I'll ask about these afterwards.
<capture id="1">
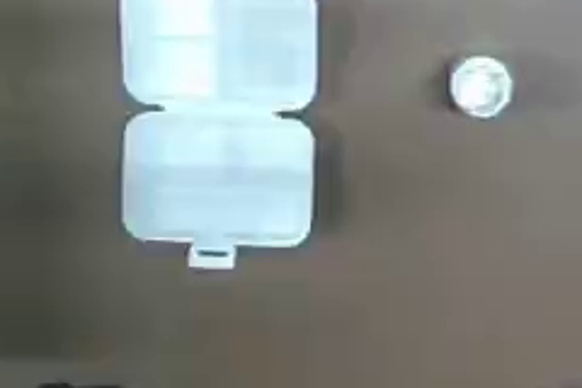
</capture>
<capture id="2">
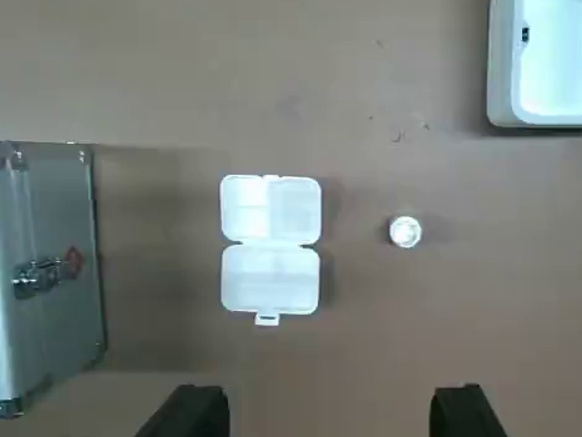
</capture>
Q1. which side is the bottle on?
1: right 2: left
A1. 1

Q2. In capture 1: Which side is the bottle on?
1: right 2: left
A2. 1

